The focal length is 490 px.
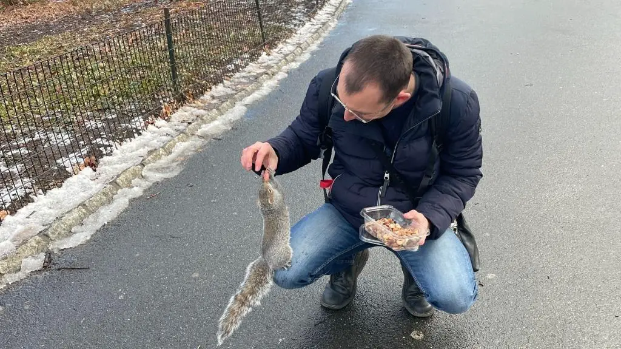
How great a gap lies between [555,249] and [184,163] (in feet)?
10.7

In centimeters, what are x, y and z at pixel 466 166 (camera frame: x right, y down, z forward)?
(78, -4, 243)

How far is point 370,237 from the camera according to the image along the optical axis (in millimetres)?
2375

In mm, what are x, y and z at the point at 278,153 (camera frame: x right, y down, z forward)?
(-165, -110, 2533)

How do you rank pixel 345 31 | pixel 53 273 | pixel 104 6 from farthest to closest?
pixel 104 6
pixel 345 31
pixel 53 273

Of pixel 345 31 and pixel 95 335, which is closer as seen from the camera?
pixel 95 335

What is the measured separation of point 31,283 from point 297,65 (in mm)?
5047

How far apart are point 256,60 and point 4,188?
13.5ft

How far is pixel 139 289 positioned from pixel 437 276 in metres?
1.91

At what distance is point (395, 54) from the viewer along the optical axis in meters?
2.01

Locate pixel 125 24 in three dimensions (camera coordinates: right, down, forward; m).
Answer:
(-3.73, -3.02, 9.84)

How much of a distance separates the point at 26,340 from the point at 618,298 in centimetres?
350

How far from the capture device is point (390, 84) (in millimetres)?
2016

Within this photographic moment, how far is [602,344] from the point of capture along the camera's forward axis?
2648mm

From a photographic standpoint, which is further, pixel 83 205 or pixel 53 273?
pixel 83 205

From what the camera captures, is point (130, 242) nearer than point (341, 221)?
No

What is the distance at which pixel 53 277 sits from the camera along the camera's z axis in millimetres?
3264

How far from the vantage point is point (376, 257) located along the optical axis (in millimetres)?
3357

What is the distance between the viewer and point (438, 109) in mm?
2203

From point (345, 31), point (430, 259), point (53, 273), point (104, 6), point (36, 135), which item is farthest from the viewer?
point (104, 6)

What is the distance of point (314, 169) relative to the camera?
4.53m

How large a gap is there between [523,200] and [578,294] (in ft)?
3.60

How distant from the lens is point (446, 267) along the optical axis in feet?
7.88
